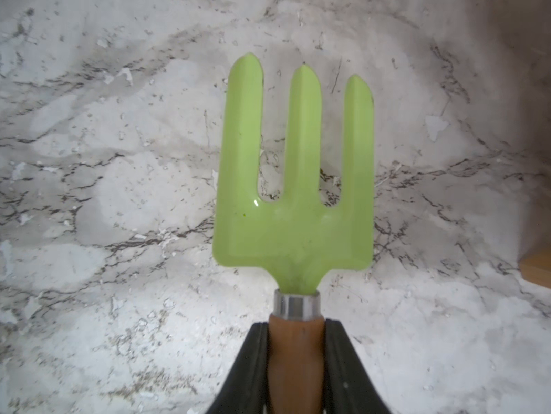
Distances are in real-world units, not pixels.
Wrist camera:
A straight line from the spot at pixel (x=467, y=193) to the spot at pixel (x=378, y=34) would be 10.8 centimeters long.
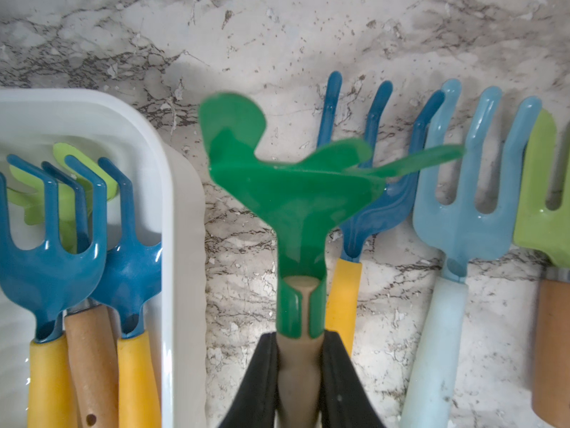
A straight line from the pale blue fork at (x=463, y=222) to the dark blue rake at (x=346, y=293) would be 8.9 centimeters long.
